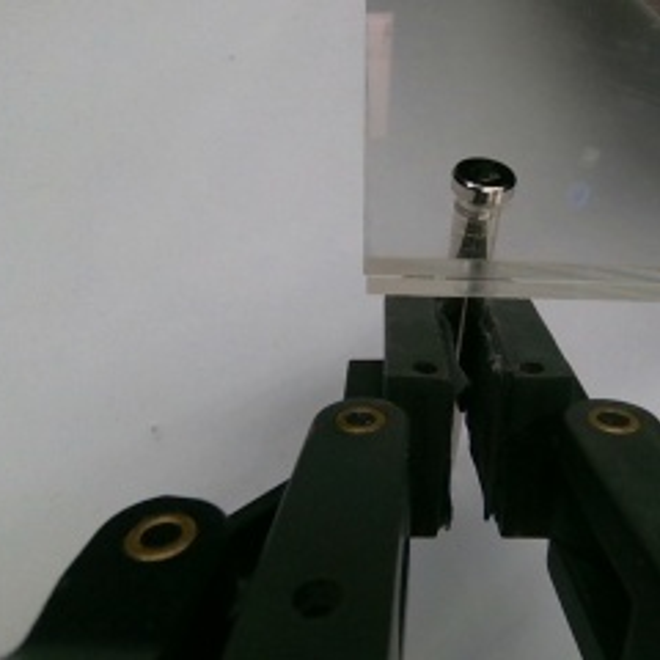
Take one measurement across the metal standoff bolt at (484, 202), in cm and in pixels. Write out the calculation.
Real span ~ 1.5 cm
Opposite edges: (484, 160), (484, 257)
Span in pixels = 257 - 160 = 97 px
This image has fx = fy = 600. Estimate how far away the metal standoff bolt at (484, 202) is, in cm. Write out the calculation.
Distance from the camera = focal length * real span / span in pixels = 600 * 1.5 / 97 = 9.3 cm
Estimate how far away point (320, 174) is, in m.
0.174
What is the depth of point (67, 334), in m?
0.135
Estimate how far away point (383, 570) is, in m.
0.052
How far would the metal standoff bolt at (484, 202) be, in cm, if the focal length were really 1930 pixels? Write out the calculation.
Distance from the camera = focal length * real span / span in pixels = 1930 * 1.5 / 97 = 29.8 cm
